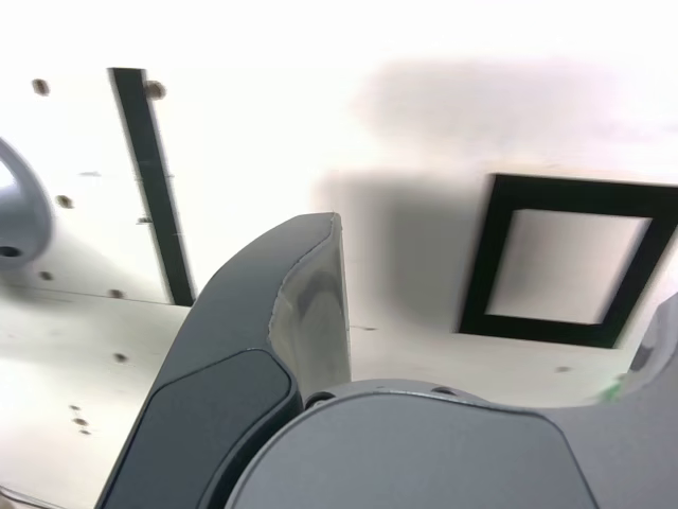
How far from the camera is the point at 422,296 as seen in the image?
249 mm

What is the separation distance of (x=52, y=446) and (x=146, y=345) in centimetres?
22.2

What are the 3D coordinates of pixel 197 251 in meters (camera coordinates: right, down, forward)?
(-0.085, -0.002, 0.255)

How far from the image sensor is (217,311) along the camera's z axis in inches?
3.34

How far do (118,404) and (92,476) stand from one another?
152 mm

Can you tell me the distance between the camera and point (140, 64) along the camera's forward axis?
0.652 ft

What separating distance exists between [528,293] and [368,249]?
0.096 meters

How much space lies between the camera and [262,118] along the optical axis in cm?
20.5

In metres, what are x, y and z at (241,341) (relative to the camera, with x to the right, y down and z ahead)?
(-0.018, 0.016, 0.077)

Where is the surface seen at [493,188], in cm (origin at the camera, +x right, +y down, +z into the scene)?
(7.9, -3.4, 20.7)

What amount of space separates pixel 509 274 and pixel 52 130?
10.45 inches

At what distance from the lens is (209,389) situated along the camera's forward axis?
6.9cm

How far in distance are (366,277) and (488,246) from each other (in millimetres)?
71

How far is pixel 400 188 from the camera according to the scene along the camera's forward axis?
214 millimetres

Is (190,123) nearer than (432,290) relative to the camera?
Yes

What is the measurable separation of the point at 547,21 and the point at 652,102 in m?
0.059

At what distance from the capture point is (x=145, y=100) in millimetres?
208

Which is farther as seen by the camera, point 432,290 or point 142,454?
point 432,290

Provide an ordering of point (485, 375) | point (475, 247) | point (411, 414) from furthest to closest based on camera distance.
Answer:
point (485, 375) → point (475, 247) → point (411, 414)

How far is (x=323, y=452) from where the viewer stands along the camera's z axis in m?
0.055

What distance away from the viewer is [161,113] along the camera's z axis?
0.211m

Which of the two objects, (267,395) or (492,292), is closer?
(267,395)

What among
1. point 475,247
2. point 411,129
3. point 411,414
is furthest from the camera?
point 475,247
